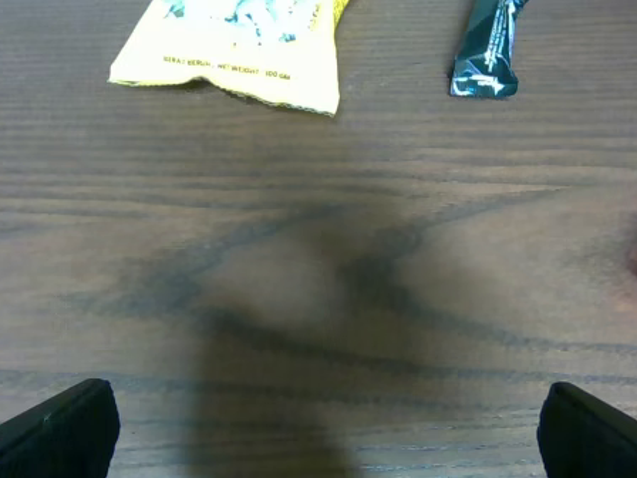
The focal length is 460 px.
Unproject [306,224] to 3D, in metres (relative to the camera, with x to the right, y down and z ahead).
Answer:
(-0.005, -0.007, 0.213)

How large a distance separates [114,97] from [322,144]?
4.37 inches

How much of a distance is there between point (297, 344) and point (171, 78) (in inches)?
5.73

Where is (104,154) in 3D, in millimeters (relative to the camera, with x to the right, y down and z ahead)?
(-105, -41, 227)

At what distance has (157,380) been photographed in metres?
0.19

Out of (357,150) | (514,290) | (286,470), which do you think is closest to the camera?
(286,470)

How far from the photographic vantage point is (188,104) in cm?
23.7

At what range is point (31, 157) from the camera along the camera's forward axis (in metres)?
0.23

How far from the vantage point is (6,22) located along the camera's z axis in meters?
0.26

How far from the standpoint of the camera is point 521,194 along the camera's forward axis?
0.22 meters

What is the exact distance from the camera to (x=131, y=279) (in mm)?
204

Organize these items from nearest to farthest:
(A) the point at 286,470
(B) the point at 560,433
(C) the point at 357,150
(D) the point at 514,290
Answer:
(B) the point at 560,433 < (A) the point at 286,470 < (D) the point at 514,290 < (C) the point at 357,150

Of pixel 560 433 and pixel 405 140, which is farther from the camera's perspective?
pixel 405 140

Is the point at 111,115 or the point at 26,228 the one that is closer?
the point at 26,228

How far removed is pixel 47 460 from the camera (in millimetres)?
74

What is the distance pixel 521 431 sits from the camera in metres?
0.18

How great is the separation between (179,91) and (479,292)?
17.8 centimetres

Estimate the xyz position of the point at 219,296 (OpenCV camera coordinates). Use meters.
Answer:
(-0.043, 0.025, 0.201)

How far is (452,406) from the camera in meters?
0.18

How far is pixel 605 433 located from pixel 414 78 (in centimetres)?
20.3

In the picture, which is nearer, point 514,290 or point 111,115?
point 514,290

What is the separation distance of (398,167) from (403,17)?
9.4cm

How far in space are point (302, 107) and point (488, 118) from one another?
0.308 ft
